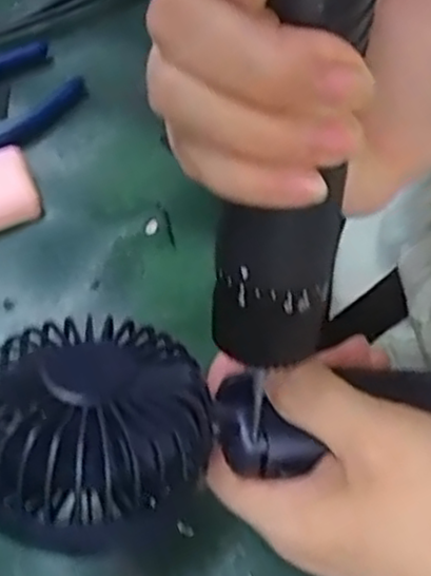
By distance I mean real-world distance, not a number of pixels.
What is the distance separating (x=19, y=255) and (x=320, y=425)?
195mm

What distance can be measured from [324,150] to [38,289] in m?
0.23

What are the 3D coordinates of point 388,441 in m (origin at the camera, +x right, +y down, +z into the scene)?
(0.055, 0.049, 0.249)

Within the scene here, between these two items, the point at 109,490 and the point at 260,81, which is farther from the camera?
the point at 109,490

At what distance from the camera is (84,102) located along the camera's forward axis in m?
0.42

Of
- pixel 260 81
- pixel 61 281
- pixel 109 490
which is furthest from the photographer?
pixel 61 281

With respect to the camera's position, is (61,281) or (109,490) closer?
(109,490)

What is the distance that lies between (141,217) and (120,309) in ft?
0.16

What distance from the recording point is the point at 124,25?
436 mm

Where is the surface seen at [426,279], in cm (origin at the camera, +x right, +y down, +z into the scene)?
(9.3, -0.5, 33.9)

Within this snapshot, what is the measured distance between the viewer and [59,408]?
0.811 ft

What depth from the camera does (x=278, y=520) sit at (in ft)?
0.86

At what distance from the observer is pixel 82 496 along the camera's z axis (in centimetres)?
24.6

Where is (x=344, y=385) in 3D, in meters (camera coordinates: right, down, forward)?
(0.042, 0.032, 0.256)

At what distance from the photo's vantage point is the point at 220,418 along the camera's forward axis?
0.914ft

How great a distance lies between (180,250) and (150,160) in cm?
5.7

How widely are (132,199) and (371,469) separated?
202 mm

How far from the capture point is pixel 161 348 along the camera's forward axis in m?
0.28

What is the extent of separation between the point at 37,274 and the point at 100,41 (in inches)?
6.16

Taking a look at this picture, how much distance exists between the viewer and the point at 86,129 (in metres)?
0.41

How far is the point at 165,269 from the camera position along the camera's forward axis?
375 mm

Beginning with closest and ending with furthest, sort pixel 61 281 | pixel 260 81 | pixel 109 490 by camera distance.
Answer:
pixel 260 81 → pixel 109 490 → pixel 61 281
